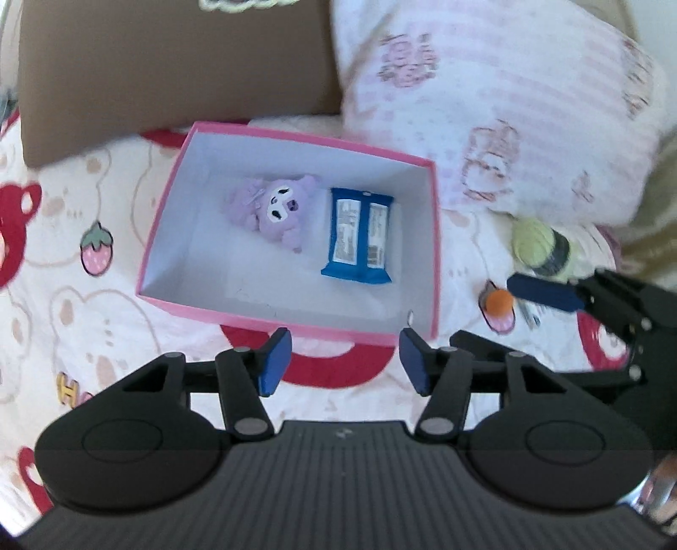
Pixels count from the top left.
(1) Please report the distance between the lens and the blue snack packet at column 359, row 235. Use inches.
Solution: Its depth is about 15.3 in.
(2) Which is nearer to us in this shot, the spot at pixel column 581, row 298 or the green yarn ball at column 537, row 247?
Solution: I'd say the spot at pixel column 581, row 298.
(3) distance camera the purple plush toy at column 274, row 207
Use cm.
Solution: I'd estimate 36.4 cm.
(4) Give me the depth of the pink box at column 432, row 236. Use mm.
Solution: 317 mm from the camera.
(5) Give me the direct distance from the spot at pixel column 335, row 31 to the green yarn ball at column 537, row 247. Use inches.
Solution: Straight line: 15.5 in.
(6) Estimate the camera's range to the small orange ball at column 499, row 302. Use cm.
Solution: 39.4 cm from the camera.
